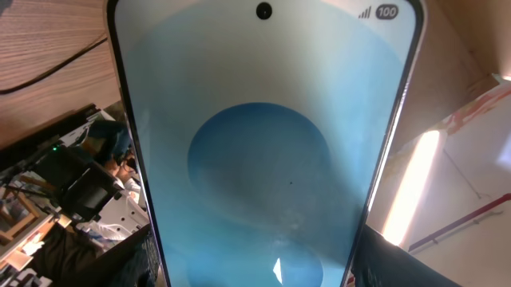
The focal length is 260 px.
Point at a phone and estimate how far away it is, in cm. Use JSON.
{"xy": [263, 82], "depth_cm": 6.6}
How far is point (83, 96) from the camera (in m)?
0.468
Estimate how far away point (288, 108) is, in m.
0.069
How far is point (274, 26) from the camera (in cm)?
6.0
